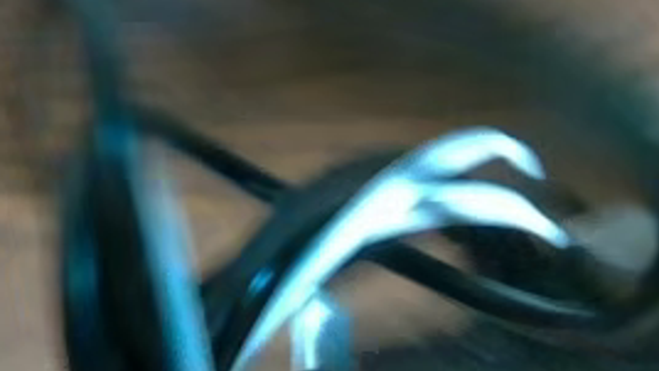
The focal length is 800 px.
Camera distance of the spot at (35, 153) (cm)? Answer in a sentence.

The spot at (35, 153) sits 31.3 centimeters from the camera.

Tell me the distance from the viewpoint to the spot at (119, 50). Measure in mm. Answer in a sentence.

From where the picture was taken, the spot at (119, 50) is about 342 millimeters away.

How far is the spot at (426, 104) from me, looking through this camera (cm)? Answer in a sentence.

The spot at (426, 104) lies at roughly 41.9 centimeters from the camera.

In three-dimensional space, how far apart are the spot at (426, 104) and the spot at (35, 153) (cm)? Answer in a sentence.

A string stretched from the spot at (426, 104) to the spot at (35, 153) would measure 20.0 centimeters.

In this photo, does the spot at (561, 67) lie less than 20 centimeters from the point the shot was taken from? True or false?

false

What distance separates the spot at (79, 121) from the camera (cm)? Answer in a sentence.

Along the camera's viewing axis, the spot at (79, 121) is 32.5 centimeters out.

